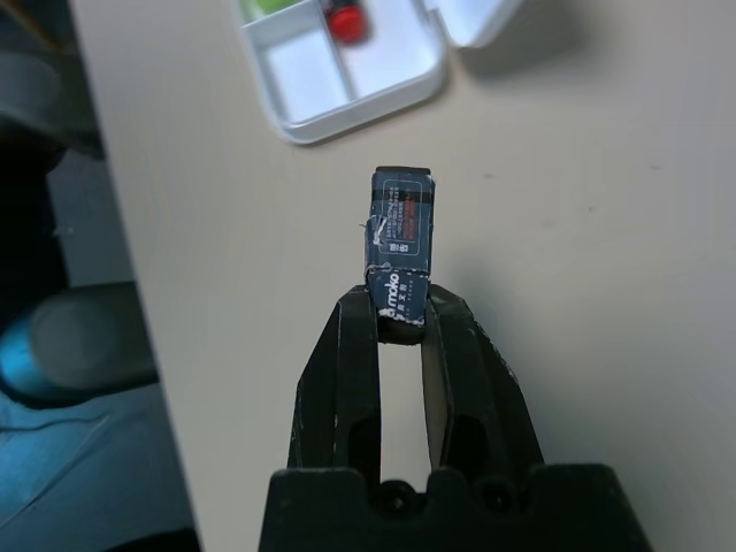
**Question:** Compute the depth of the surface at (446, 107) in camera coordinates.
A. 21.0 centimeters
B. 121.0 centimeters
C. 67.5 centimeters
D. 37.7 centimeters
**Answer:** A

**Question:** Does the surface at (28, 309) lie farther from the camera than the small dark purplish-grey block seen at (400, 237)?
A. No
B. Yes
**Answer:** B

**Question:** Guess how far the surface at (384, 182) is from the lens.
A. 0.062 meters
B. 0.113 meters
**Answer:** B

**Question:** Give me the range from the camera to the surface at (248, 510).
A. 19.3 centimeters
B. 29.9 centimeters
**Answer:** A

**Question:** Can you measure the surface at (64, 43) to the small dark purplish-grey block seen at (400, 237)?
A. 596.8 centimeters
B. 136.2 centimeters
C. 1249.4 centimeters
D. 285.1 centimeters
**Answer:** B

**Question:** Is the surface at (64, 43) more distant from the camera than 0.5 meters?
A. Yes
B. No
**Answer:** A

